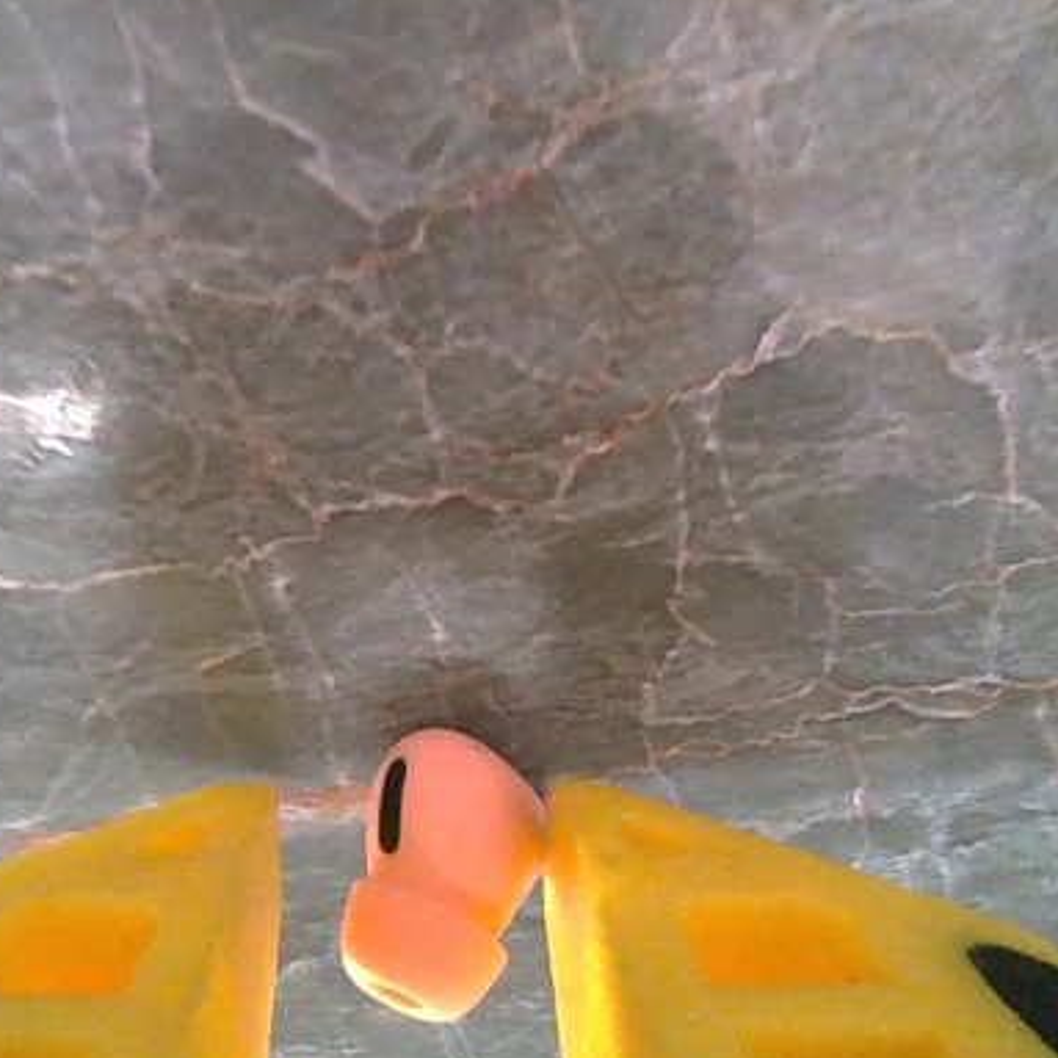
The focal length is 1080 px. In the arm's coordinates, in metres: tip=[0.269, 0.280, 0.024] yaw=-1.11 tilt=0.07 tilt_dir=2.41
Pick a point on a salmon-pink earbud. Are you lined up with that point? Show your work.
Salmon-pink earbud: pixel (443, 863)
Spot straight below the gripper: (416, 830)
Error right in the picture ≈ 0.003 m
Error up in the picture ≈ 0.001 m
Picture right, in the arm's axes = (cos(yaw), sin(yaw)) = (cos(-1.11), sin(-1.11)) = (0.445, -0.896)
Picture up, in the arm's axes = (-sin(yaw), cos(yaw)) = (0.896, 0.445)
Move = error right × picture right + error up × picture up = 0.003 × (0.445, -0.896) + 0.001 × (0.896, 0.445) = (0.002, -0.002) m
Goal = tip + move = (0.269, 0.280) + (0.002, -0.002) = (0.271, 0.278) m
Distance to move = √(0.002² + (-0.002)²) = 0.003 m
Lined up (within 0.02 m)? 0.003 < 0.02, so yes
